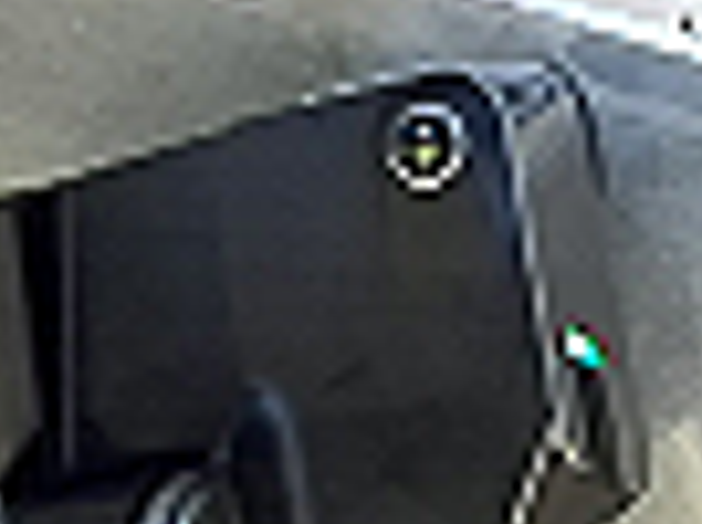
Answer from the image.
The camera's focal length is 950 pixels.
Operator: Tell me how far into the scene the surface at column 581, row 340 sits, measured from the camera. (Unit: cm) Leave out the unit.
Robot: 60.5
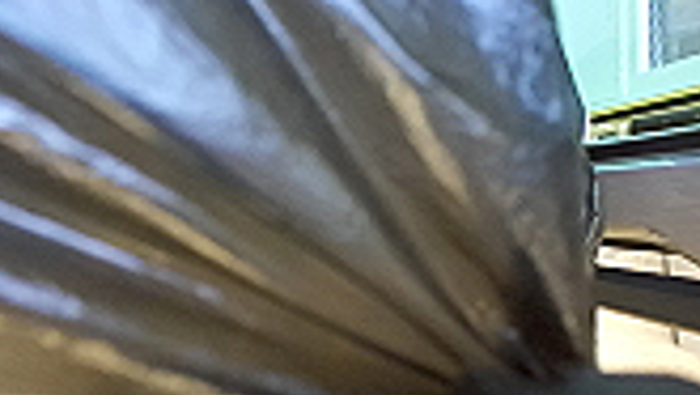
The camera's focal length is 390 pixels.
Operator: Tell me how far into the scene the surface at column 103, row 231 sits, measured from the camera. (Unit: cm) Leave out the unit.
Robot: 7.8
